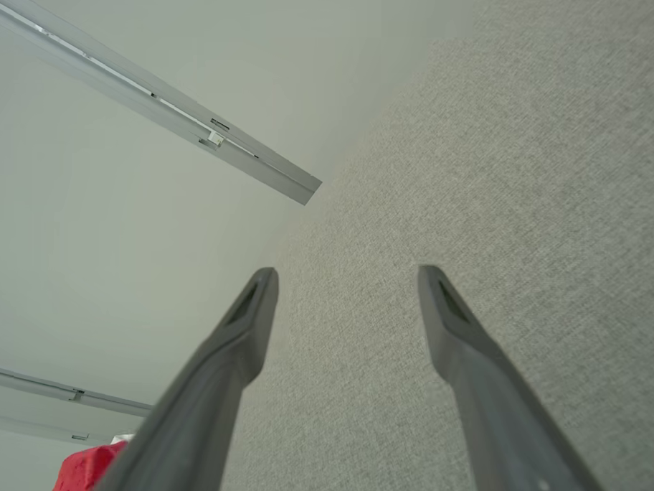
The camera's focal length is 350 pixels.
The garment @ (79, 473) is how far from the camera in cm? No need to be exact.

Its depth is about 43 cm.

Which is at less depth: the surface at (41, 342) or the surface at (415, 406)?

Looks like the surface at (415, 406).

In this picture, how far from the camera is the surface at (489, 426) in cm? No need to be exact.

Estimated at 6 cm.

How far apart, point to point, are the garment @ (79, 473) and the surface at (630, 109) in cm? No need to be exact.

About 62 cm, straight-line.

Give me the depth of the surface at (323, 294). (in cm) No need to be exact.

It's about 29 cm away.

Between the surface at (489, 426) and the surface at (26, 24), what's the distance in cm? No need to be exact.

About 79 cm, straight-line.

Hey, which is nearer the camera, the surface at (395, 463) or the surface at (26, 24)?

The surface at (395, 463), it seems.

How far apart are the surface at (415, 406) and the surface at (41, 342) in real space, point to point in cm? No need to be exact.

That's roughly 120 cm.

